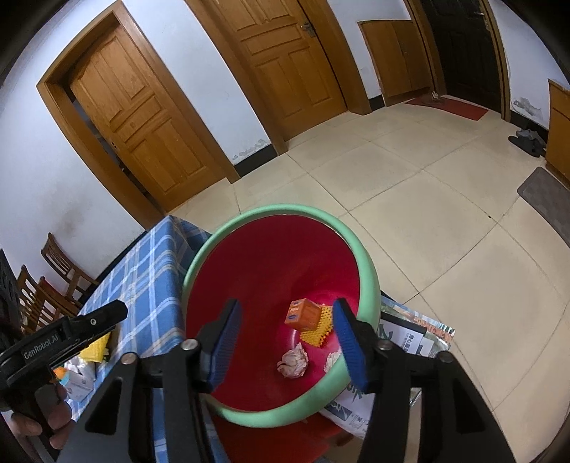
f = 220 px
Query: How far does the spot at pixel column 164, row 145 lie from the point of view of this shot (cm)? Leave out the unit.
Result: 154
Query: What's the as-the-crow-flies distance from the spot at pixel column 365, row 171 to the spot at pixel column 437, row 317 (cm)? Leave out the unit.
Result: 87
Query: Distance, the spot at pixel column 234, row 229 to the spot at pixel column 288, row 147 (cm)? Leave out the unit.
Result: 166
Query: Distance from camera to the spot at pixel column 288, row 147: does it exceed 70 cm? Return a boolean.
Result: true
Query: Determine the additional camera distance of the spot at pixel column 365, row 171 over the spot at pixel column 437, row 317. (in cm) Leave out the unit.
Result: 59
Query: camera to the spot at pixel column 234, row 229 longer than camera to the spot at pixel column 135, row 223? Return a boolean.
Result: false
